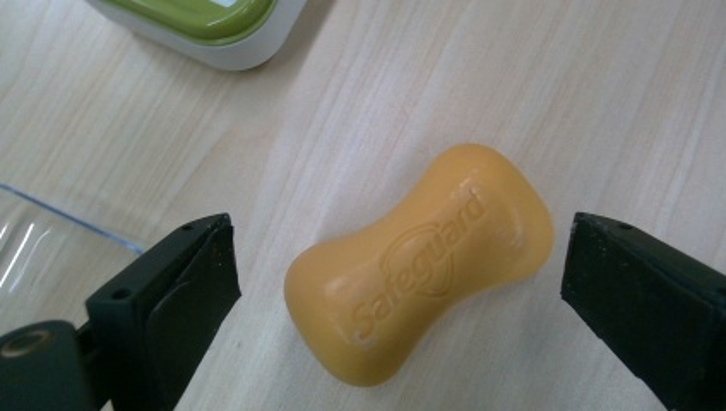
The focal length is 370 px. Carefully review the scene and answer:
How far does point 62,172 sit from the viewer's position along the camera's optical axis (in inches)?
6.38

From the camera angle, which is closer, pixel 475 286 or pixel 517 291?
pixel 475 286

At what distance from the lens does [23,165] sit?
0.16 meters

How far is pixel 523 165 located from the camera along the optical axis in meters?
0.15

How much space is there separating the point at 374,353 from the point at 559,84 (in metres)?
0.13

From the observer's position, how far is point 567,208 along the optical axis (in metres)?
0.15

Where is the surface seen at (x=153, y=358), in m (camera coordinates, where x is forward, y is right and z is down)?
(0.061, -0.035, 0.025)

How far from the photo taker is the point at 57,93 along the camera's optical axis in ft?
0.55

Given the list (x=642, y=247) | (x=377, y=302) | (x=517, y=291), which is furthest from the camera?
(x=517, y=291)

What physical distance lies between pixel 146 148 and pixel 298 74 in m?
0.07

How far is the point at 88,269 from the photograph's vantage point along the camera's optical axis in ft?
0.51

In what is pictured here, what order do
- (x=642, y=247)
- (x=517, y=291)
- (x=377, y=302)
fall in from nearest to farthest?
(x=642, y=247) → (x=377, y=302) → (x=517, y=291)

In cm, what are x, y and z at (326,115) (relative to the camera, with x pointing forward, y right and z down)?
(15.9, -1.6, -3.8)

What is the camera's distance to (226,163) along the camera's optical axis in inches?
6.24

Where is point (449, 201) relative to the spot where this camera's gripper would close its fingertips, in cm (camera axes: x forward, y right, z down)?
(0.9, 1.9, -0.9)

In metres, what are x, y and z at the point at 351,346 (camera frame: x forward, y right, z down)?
(0.117, -0.004, 0.044)

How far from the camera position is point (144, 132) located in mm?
162

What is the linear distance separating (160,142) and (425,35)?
0.12 m

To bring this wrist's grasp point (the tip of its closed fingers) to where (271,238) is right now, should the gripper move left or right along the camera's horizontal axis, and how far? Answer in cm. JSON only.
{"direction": "left", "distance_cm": 4.7}

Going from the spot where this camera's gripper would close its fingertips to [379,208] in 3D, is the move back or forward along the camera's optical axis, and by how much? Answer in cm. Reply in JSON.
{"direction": "forward", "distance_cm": 3.9}

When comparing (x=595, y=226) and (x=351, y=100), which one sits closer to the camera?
(x=595, y=226)

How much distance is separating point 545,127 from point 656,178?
48 mm

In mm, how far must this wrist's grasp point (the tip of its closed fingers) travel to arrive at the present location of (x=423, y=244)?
13

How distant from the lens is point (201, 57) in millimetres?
149

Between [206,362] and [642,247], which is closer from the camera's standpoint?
[642,247]

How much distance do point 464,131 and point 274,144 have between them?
0.262 feet

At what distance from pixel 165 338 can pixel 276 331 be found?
3.51 inches
